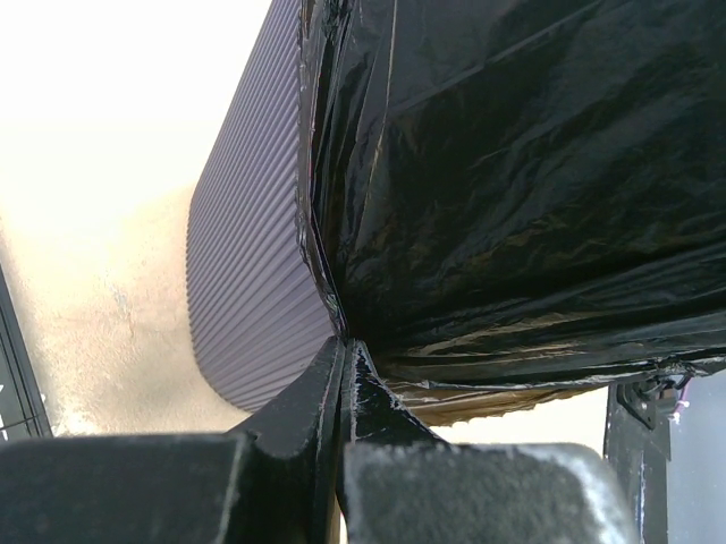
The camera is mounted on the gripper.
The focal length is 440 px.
is the trash bag seen at (513, 187) left of the jaws
(yes/no) No
please estimate depth for the trash bag seen at (513, 187)
I need it in cm. 9.7 centimetres
